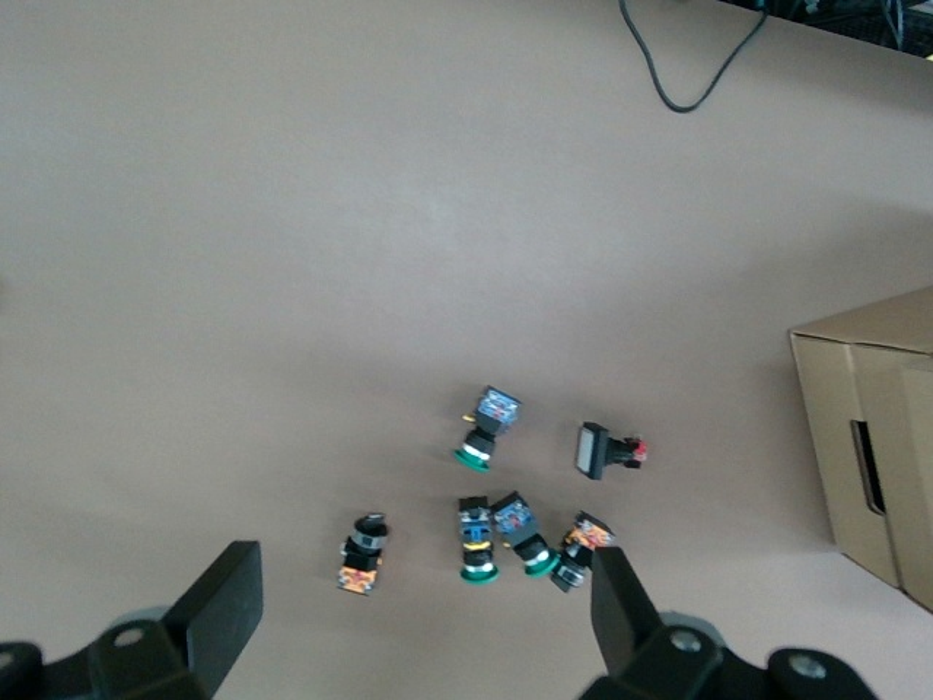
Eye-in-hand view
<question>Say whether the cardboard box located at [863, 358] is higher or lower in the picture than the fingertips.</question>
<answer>Higher</answer>
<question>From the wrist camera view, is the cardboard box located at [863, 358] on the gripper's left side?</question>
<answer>No</answer>
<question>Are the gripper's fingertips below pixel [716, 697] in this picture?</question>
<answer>No</answer>
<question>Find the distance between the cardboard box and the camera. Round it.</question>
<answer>Approx. 46 cm</answer>
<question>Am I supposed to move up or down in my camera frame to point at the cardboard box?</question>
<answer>Up</answer>
